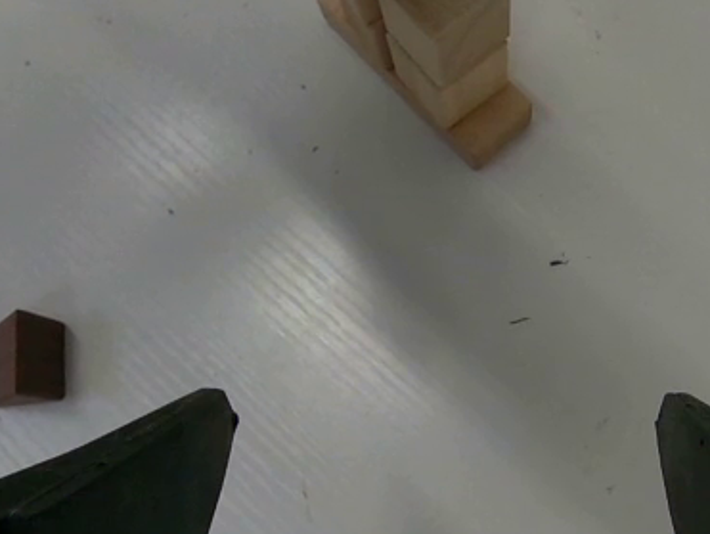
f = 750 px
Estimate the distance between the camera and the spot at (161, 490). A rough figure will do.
Approx. 5 in.
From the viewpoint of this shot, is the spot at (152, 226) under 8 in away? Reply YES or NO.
NO.
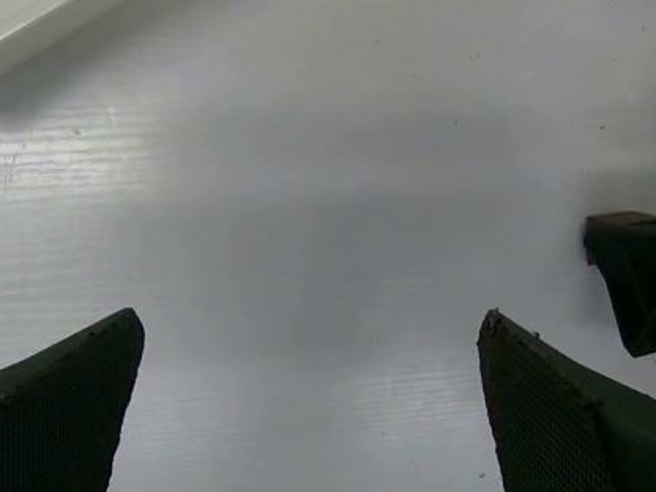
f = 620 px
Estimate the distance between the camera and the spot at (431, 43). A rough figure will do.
Approx. 13 in.
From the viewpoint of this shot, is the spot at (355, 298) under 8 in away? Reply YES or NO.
NO.
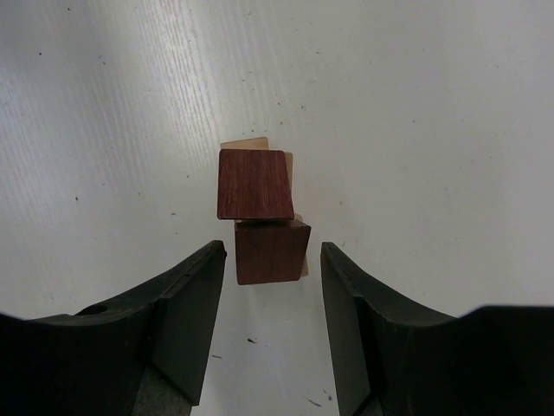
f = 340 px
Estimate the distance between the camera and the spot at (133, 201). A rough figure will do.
Approx. 9 in.
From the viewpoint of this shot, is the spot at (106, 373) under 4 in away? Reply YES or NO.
YES.
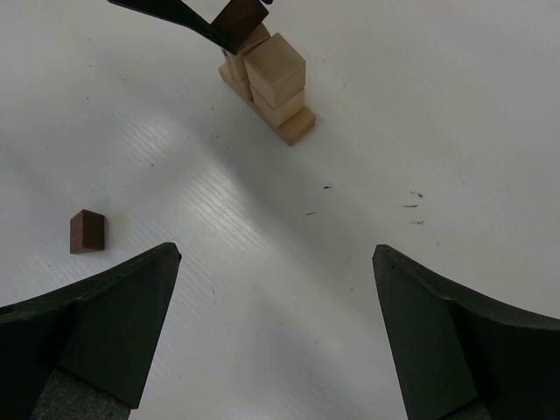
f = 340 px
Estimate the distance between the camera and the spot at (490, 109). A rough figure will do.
Approx. 11 in.
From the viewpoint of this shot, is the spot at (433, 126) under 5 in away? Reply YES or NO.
NO.
